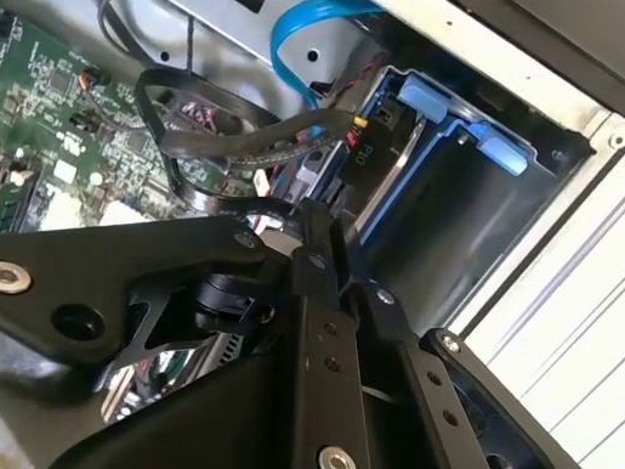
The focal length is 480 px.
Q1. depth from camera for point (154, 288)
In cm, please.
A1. 9.1

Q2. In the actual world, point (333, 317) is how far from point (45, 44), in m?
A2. 0.296

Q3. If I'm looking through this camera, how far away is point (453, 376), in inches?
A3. 4.3

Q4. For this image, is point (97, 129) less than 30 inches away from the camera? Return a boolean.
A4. True

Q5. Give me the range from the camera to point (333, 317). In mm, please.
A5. 98

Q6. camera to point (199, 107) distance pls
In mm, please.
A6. 296

